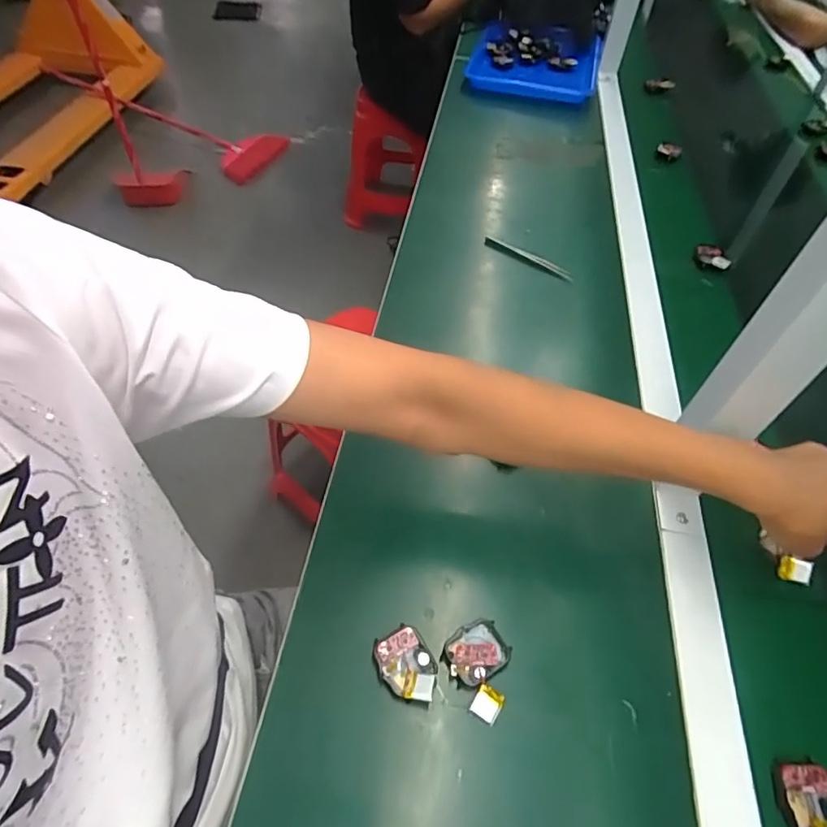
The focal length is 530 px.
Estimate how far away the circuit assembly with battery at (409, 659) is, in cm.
39.2
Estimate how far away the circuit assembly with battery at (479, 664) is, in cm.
39.1
